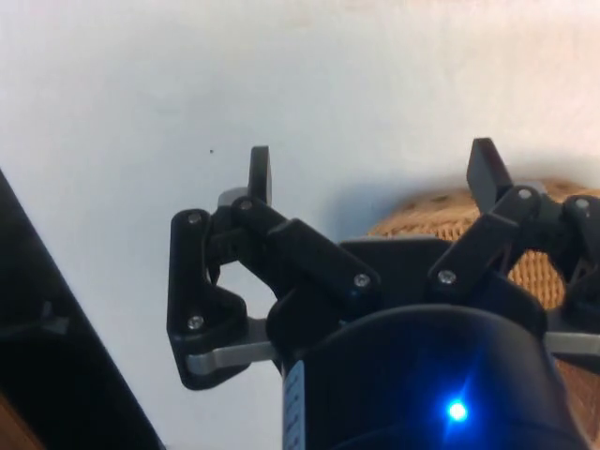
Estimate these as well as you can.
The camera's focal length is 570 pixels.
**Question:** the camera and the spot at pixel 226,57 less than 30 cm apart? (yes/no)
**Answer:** No.

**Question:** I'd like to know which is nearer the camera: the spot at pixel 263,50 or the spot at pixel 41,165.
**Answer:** spot at pixel 263,50

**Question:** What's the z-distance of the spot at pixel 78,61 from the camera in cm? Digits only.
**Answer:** 39.3

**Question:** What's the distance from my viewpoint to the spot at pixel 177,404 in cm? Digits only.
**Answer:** 62.8

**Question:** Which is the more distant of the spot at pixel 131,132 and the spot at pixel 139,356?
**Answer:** spot at pixel 139,356

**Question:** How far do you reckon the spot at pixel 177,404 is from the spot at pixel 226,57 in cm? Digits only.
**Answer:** 39.9

